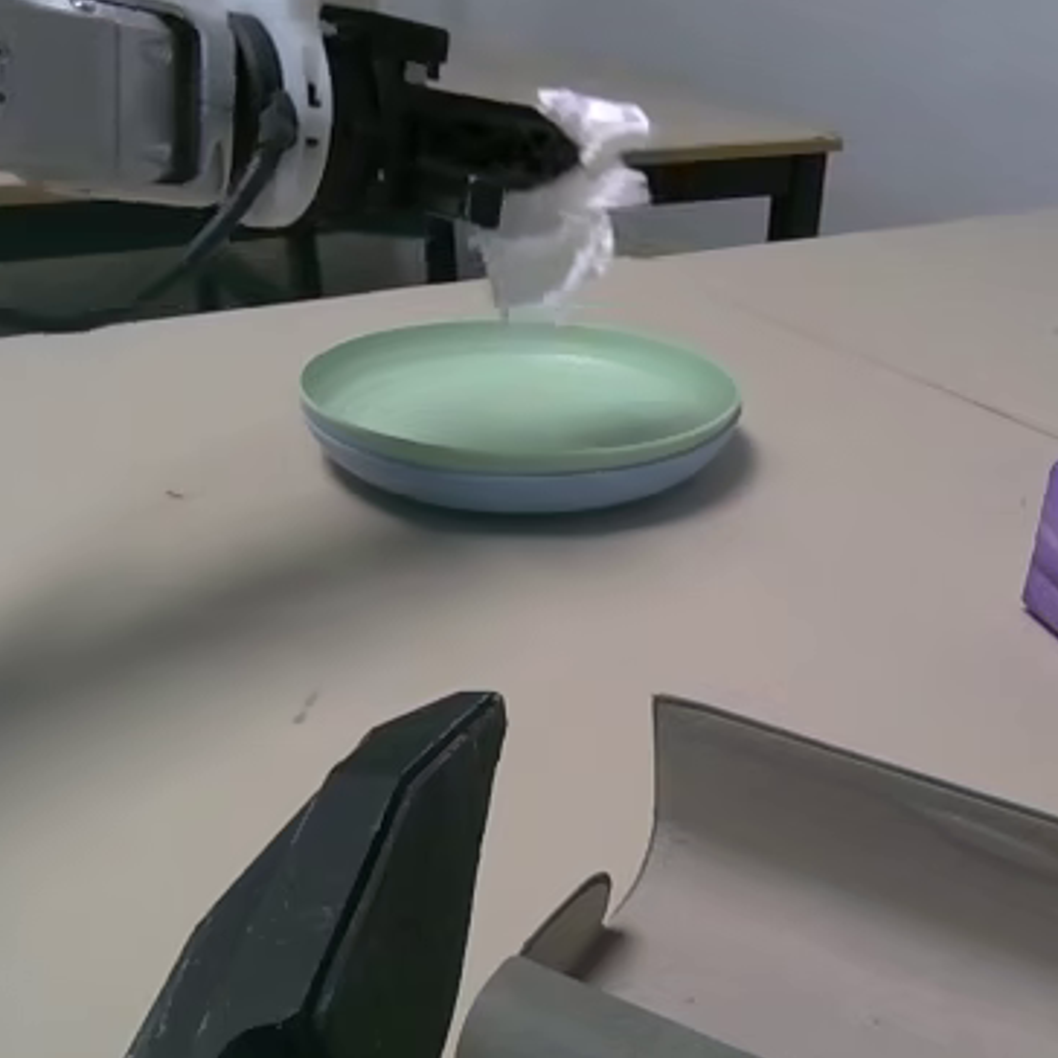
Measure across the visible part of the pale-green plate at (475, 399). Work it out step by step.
Actual span ≈ 18.3 cm
Edges: (303, 399), (736, 399)
Span in pixels = 736 − 303 = 433 px
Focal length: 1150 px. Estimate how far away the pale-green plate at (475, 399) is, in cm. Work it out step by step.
Depth = focal length × actual span ÷ span in pixels = 1150 × 18.3 ÷ 433 = 48.6 cm
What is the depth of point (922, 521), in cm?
46.9
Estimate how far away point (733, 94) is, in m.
1.90
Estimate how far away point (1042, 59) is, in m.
1.53
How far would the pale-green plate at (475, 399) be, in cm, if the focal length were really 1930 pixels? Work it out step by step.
Depth = focal length × actual span ÷ span in pixels = 1930 × 18.3 ÷ 433 = 81.6 cm
